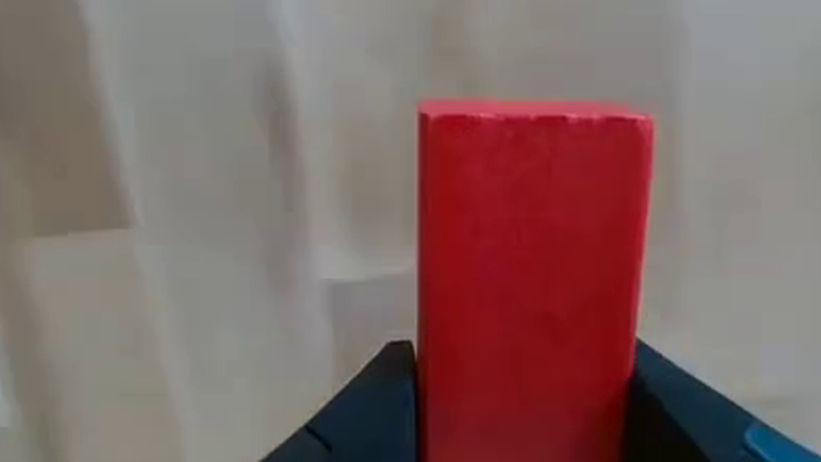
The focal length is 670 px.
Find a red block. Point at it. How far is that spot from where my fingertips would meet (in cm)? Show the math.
Where the fingertips would meet: pixel (510, 367), depth ≈ 10.9 cm
Red block: pixel (535, 168), depth ≈ 8.2 cm
Ahead = object depth - fingertip depth = 8.2 - 10.9 = -2.7 cm
Right of the fingertips ≈ 0.0 cm
Down from the fingertips ≈ -2.9 cm
Straight-line distance = sqrt(ahead^2 + right^2 + down^2) = sqrt((-2.7)^2 + 0.0^2 + (-2.9)^2) = 4.0 cm
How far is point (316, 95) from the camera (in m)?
0.156
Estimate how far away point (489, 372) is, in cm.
8.9
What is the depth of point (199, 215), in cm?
16.4
